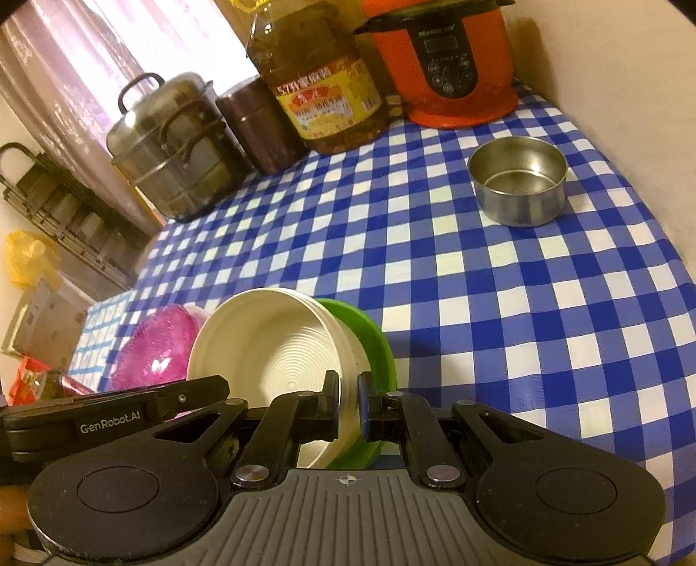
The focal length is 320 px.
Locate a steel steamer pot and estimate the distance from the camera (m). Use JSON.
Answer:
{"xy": [174, 148], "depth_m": 0.510}

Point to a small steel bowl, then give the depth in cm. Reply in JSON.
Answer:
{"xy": [518, 179], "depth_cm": 33.3}

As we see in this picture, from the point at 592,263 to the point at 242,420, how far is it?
316 millimetres

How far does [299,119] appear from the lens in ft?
1.605

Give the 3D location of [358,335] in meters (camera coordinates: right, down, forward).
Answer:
(0.008, 0.020, 0.198)

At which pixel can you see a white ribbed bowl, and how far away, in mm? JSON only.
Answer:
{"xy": [270, 344], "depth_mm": 206}

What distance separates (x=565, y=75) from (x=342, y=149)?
0.406m

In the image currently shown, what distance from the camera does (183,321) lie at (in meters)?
0.376

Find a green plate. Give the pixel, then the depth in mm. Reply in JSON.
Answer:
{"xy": [374, 340], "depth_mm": 193}

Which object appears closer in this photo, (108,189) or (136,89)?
(136,89)

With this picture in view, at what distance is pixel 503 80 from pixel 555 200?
0.261 metres

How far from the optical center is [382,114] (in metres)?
0.510

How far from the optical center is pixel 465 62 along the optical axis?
13.33 inches

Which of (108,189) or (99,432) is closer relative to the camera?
(99,432)

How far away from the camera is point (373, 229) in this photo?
391mm

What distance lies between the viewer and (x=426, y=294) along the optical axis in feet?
1.009

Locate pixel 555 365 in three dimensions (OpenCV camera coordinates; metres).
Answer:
(0.166, 0.051, 0.217)

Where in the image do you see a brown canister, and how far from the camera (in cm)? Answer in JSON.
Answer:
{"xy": [257, 126], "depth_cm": 53.5}

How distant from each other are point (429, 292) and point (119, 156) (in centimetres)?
65.1

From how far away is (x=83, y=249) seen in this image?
1.662 metres

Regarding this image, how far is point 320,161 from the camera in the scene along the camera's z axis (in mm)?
551

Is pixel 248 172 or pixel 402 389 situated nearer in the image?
pixel 402 389

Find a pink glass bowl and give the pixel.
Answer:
(152, 348)
